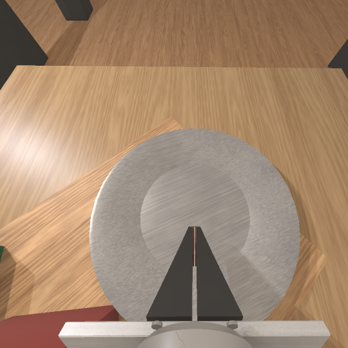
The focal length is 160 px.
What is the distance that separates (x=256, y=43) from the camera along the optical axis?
139.1 cm

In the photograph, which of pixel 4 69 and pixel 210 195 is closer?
pixel 210 195

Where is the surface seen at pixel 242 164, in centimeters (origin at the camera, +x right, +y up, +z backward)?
(8.8, 1.2, -19.6)

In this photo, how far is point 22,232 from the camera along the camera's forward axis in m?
0.204

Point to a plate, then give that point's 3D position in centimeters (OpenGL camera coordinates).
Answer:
[190,195], at (2.2, -2.6, -19.5)

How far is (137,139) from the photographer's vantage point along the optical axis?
0.242 m

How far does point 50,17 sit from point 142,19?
2.935ft

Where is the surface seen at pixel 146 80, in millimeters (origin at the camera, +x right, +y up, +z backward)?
(-45, 163, -293)

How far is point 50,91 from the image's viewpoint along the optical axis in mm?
299

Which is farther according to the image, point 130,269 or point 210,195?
point 210,195

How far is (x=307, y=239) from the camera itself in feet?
0.536

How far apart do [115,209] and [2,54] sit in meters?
1.585

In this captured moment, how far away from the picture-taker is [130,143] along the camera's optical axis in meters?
0.240

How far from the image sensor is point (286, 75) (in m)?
0.270

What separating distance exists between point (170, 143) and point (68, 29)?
2.169 metres

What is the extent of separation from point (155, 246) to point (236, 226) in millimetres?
90

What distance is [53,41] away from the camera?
159.9cm
